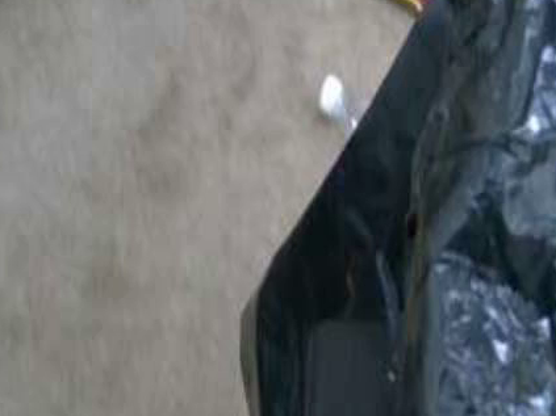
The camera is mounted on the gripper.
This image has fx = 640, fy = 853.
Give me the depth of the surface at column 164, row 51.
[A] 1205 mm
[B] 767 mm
[B] 767 mm
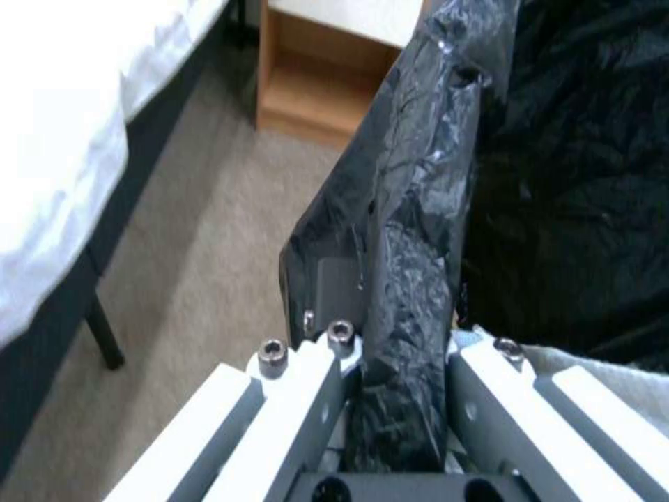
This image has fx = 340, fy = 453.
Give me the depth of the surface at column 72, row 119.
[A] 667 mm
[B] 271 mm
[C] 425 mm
[B] 271 mm
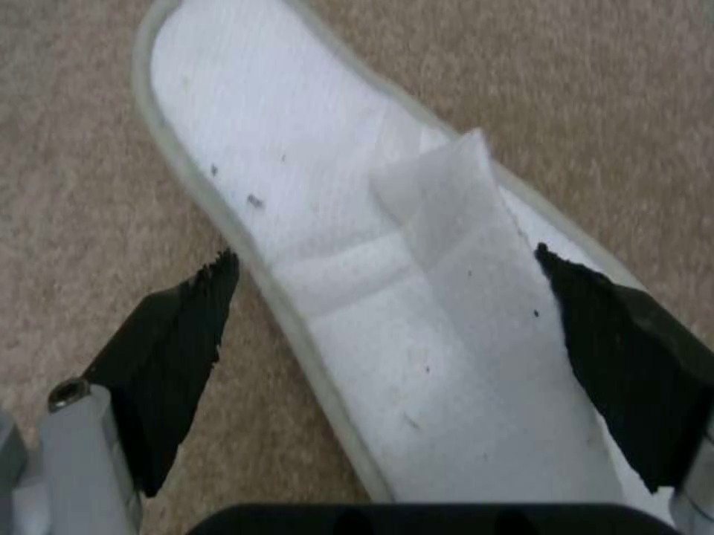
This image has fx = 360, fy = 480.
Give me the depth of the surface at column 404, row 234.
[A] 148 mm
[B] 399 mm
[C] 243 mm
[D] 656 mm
[A] 148 mm
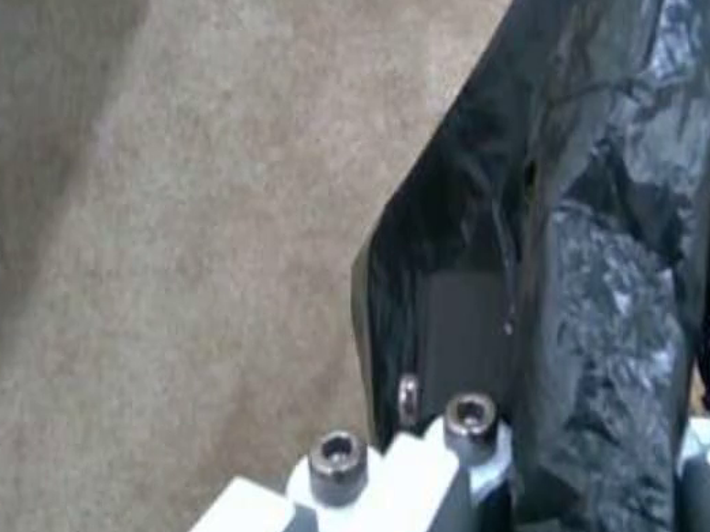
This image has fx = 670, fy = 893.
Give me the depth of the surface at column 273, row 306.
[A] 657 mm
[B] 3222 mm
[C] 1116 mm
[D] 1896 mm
[A] 657 mm
